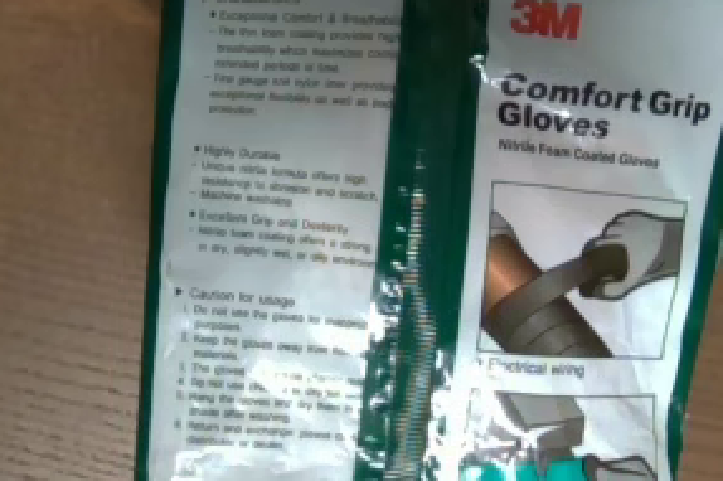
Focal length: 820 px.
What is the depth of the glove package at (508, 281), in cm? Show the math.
Physical size ≈ 13.4 cm
Opposite edges: (153, 260), (708, 294)
Size in pixels = √((708 - 153)² + (294 - 260)²) = 556 px
Depth = focal length · physical size / size in pixels = 820 · 13.4 / 556 = 19.8 cm
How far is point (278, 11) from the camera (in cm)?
18.4
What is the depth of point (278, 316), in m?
0.19
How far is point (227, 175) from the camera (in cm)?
18.9
